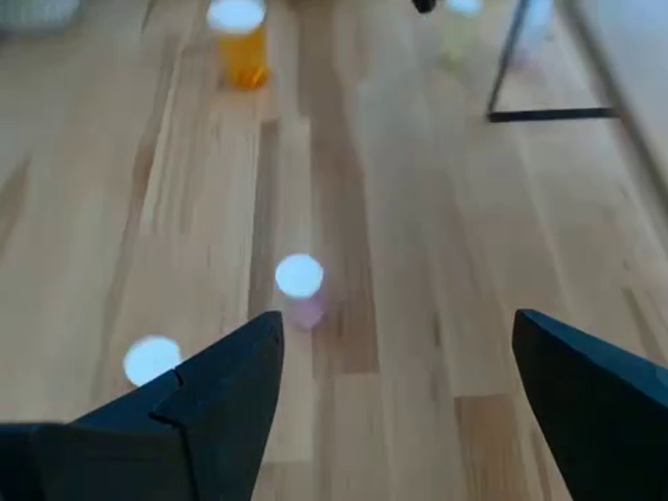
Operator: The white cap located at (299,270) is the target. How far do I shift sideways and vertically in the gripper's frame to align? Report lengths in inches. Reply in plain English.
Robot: The sideways and vertical offset from the gripper's axis to the white cap located at (299,270) is 1.8 inches left and 1.8 inches down.
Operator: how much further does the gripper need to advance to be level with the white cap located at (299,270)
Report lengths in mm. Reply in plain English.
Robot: Along where the gripper points, the separation between its tips and the white cap located at (299,270) is 141 millimeters.
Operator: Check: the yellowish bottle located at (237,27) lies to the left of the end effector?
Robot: Yes
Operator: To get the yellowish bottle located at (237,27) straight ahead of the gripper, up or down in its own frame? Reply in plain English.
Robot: In the tool frame, the vertical direction toward the yellowish bottle located at (237,27) is up.
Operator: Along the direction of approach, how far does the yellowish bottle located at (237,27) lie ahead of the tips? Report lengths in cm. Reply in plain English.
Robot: For the fingertips to be even with the yellowish bottle located at (237,27), the arm must advance 31.1 centimeters.
